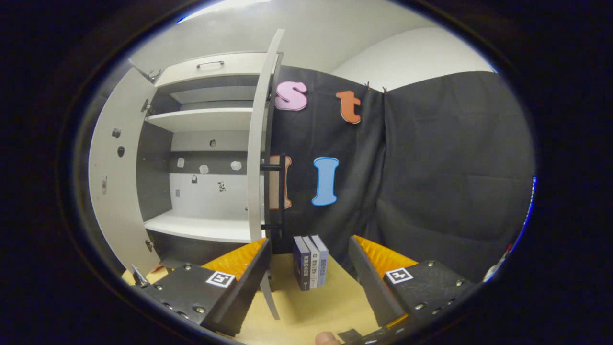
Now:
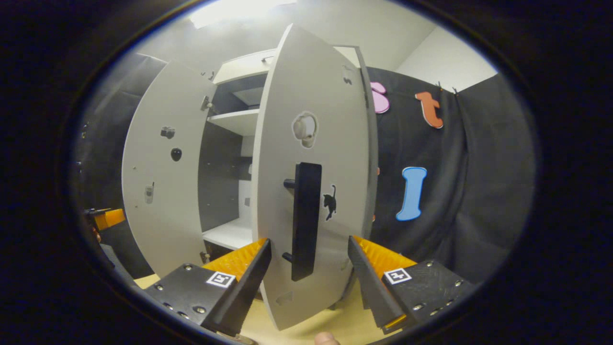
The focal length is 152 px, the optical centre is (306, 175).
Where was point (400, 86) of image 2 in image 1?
[323, 86]
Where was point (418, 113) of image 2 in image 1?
[336, 110]
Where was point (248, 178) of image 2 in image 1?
[179, 171]
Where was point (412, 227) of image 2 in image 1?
[330, 212]
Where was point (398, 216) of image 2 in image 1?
[314, 202]
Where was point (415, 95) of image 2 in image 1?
[337, 93]
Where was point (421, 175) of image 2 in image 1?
[333, 164]
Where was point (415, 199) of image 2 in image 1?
[329, 186]
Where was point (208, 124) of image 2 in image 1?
[145, 124]
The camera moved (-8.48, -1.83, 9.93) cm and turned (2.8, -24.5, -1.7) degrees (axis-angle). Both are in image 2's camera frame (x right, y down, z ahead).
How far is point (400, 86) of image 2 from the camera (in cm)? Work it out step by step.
In image 1: (323, 86)
Lens distortion: too large to triangulate
Estimated depth: about 58.8 cm
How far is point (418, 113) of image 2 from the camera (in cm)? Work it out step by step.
In image 1: (336, 110)
Lens distortion: too large to triangulate
Estimated depth: about 57.5 cm
